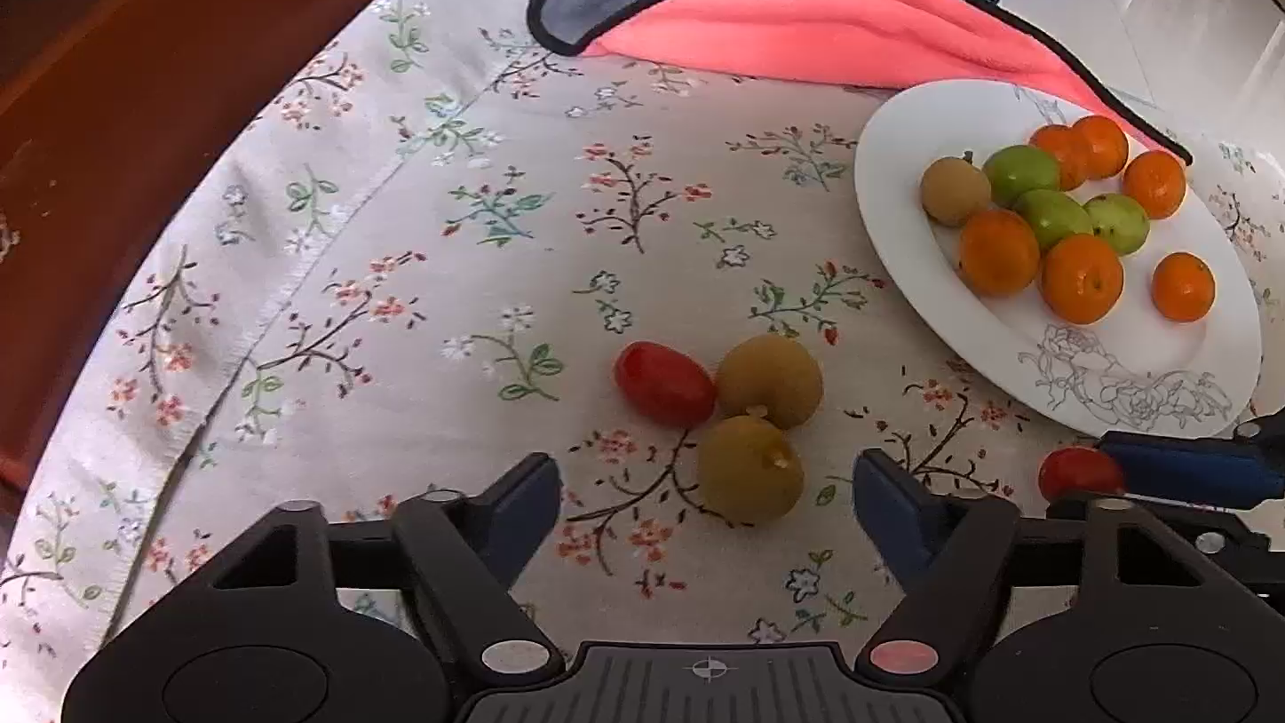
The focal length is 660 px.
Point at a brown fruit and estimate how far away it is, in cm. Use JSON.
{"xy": [766, 377], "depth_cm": 18.3}
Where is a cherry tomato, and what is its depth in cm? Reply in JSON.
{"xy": [658, 381], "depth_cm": 18.6}
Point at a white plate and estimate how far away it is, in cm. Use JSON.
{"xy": [1137, 369], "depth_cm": 21.7}
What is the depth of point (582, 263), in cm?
22.4
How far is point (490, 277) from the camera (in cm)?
21.7
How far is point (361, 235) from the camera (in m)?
0.225
